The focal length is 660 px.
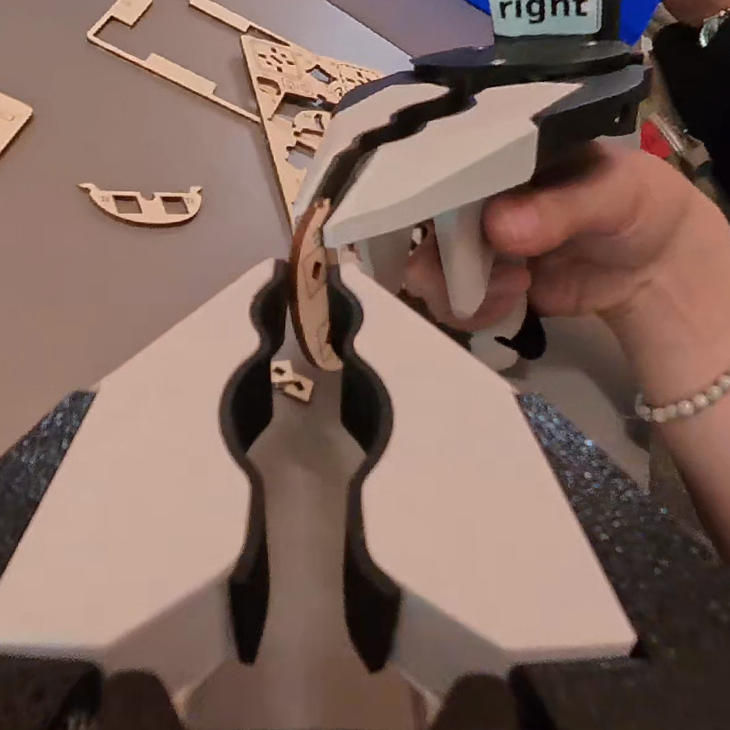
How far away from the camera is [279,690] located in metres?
0.173

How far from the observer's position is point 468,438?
0.091 meters

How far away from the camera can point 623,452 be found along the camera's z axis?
0.296m

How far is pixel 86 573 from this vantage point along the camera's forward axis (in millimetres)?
69

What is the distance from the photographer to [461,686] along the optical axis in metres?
0.062

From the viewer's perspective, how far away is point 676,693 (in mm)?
64

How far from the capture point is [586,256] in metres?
0.246

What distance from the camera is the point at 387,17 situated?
47.0 cm

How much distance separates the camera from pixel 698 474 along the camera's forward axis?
0.289 metres
